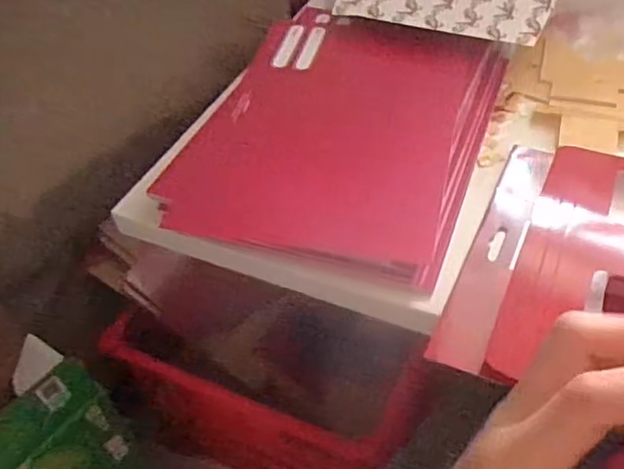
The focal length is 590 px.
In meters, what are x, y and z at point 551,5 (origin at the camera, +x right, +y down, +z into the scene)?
(0.200, -0.189, 0.490)

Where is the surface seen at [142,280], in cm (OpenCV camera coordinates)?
(-19.7, 5.5, 71.0)

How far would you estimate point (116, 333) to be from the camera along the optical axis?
67.8 centimetres

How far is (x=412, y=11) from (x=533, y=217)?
0.228m

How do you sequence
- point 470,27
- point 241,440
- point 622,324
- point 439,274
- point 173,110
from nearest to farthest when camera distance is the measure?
point 622,324
point 439,274
point 470,27
point 241,440
point 173,110

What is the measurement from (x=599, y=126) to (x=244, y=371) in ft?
1.564

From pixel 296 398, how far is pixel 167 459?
0.183 m

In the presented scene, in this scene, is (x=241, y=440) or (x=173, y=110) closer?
(x=241, y=440)

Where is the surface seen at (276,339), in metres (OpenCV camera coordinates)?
(-0.042, 0.130, 0.733)

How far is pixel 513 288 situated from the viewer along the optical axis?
13.41 inches

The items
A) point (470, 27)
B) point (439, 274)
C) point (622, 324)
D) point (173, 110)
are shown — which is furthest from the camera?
point (173, 110)

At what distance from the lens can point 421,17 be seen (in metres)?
0.498

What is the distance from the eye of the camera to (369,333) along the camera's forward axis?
2.381ft

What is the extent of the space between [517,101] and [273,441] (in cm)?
46.9

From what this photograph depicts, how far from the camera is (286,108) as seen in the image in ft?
1.586

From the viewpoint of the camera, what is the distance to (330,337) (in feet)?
2.411

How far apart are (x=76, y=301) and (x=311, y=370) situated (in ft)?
0.958

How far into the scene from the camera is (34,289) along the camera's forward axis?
2.133ft

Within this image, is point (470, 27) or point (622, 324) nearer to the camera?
point (622, 324)

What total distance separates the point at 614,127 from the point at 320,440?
47.1 centimetres

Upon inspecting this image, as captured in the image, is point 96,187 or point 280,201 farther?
point 96,187

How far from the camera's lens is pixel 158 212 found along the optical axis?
403 millimetres

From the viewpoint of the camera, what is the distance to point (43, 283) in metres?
0.667
